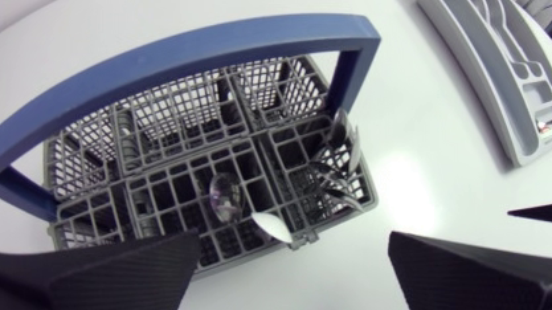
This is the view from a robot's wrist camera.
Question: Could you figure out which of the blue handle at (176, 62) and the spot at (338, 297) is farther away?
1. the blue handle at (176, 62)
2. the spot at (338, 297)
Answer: 2

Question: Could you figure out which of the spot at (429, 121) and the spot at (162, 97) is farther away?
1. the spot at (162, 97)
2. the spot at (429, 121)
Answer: 2

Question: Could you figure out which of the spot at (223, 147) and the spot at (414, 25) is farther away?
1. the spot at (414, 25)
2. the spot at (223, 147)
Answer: 1

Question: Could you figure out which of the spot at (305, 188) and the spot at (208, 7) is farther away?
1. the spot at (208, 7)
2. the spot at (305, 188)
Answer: 1

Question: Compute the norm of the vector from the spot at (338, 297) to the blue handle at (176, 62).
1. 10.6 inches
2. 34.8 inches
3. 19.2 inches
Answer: 1

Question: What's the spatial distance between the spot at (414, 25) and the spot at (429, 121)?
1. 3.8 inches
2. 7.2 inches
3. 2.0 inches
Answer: 2

